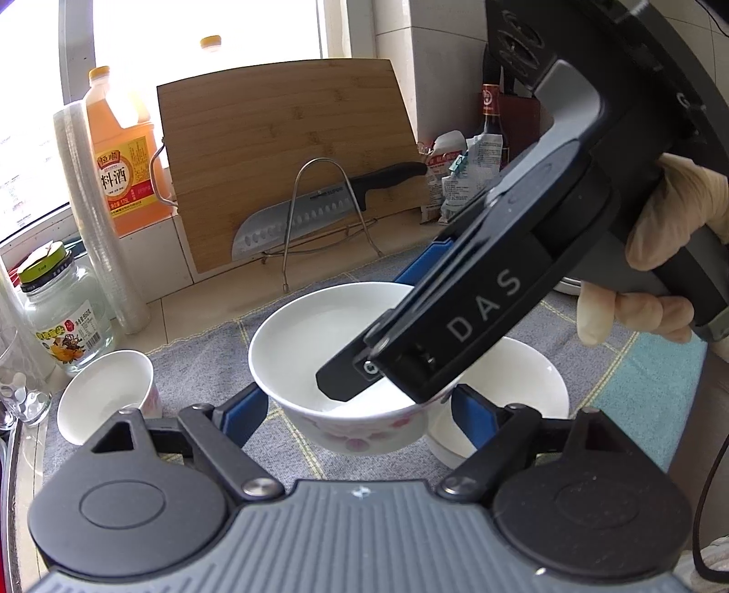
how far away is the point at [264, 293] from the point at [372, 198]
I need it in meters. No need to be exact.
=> 0.19
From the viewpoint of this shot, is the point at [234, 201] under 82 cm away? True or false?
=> True.
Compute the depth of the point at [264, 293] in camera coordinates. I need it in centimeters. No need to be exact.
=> 42
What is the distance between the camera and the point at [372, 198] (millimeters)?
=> 453
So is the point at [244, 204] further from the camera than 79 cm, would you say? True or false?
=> False.
